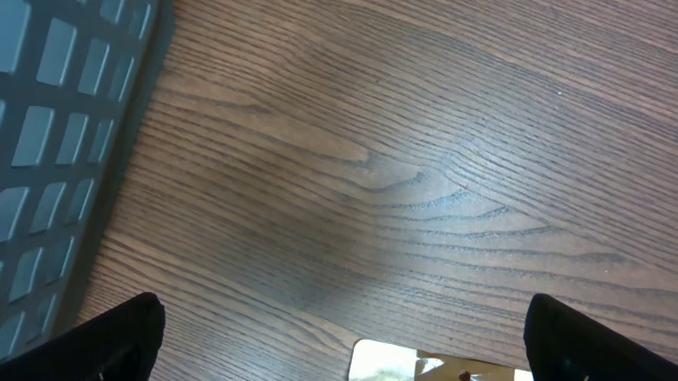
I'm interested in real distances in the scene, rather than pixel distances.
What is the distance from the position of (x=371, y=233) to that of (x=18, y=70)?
0.20 metres

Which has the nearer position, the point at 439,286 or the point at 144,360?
the point at 144,360

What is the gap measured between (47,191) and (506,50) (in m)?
0.28

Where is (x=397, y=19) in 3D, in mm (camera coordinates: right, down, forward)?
(38, -116, 230)

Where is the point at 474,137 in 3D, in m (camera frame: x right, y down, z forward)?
(0.090, -0.037, 0.232)

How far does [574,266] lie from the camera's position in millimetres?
234

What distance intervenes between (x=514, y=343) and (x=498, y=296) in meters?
0.04

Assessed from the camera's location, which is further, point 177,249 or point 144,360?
point 177,249

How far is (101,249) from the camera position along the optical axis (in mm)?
250

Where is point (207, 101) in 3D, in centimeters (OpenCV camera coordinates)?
(-9.3, -6.3, 23.9)

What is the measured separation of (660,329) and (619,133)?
138 millimetres

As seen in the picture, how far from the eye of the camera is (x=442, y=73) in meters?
0.23

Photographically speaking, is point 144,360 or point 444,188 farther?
point 444,188

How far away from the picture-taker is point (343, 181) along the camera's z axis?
238mm

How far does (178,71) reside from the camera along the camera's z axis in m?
0.24

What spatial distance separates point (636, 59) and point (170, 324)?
37.0cm

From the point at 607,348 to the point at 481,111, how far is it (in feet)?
0.62

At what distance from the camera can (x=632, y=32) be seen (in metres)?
0.22

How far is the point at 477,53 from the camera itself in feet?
0.75

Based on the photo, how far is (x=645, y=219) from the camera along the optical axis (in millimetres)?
230

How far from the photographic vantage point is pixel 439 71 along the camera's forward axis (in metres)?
0.23
